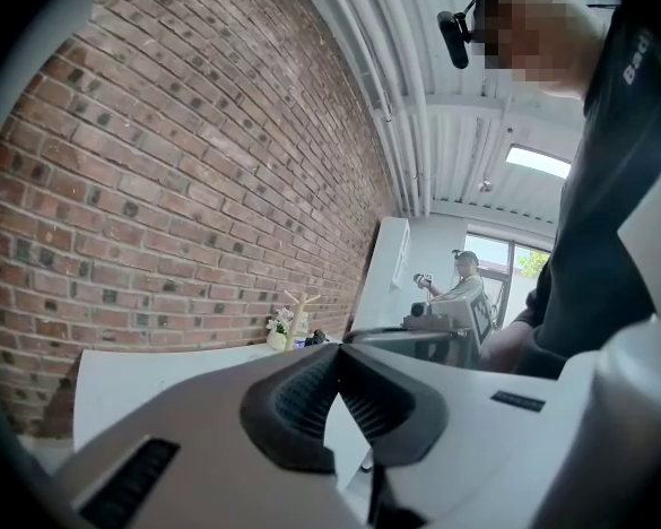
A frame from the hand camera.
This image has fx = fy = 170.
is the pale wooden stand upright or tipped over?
Standing upright.
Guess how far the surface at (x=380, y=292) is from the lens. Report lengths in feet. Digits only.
5
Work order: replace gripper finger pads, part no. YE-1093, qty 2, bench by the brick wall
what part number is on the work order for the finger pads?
The part number is YE-1093.
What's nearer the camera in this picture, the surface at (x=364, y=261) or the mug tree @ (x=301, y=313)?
mug tree @ (x=301, y=313)
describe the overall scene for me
It's a wide-angle view from a gripper in a bright room with a brick wall on the left and a white ceiling with exposed pipes. Someone in dark clothing stands close on the right, and another person in a cap is in the background near the windows. A white table along the wall holds flowers and a pale wooden stand.
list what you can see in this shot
A brick wall, a white table with flowers and a pale wooden stand, black gripper jaws, a person in dark clothing up close, and another person in a cap further back.
